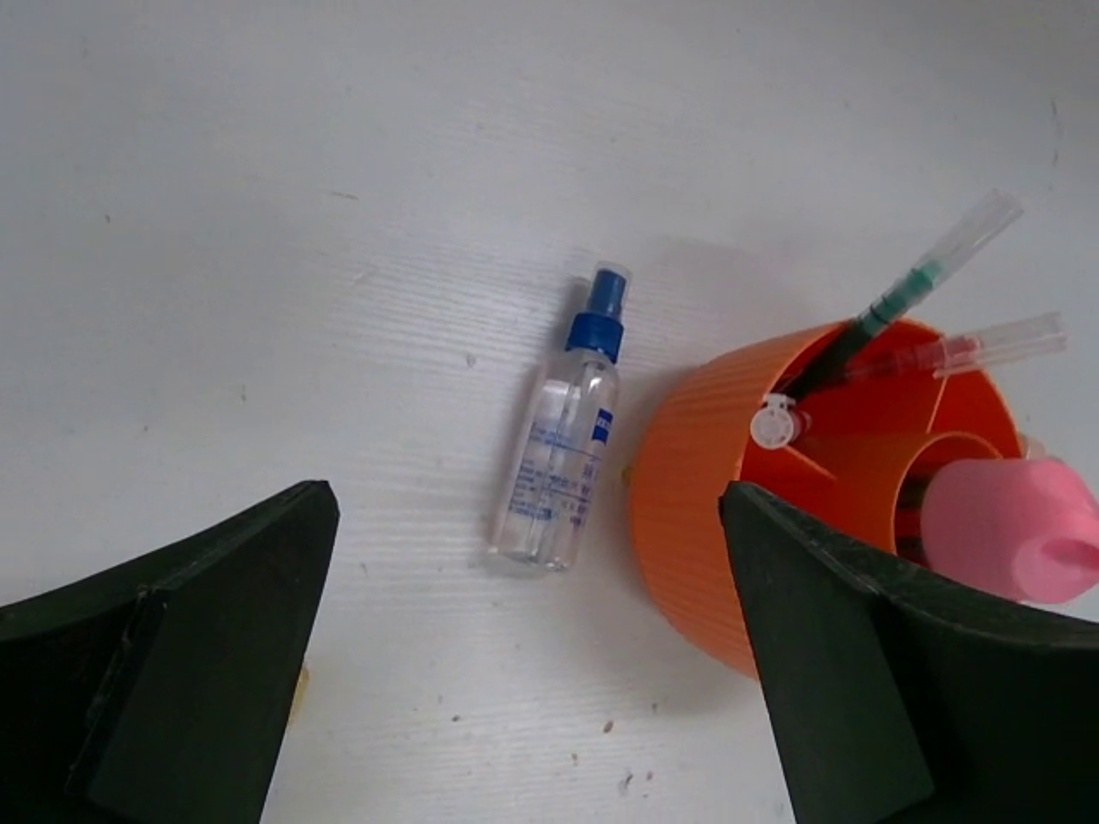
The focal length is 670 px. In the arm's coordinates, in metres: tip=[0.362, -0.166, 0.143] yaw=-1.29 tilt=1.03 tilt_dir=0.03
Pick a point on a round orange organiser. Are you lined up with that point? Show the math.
Round orange organiser: at (837, 471)
Going straight down, the gripper lands at: (419, 490)
Offset right in the picture ≈ 0.128 m
Offset up in the picture ≈ 0.006 m
Picture right, in the arm's axes = (cos(yaw), sin(yaw)) = (cos(-1.29), sin(-1.29)) = (0.277, -0.961)
Picture up, in the arm's axes = (-sin(yaw), cos(yaw)) = (0.961, 0.277)
Move = offset right × picture right + offset up × picture up = 0.128 × (0.277, -0.961) + 0.006 × (0.961, 0.277) = (0.041, -0.121) m
New position = tip + move = (0.362, -0.166) + (0.041, -0.121) = (0.403, -0.287) m
Length of the move = √(0.041² + (-0.121)²) = 0.128 m
Lined up (within 0.02 m)? 0.128 ≥ 0.02, so no
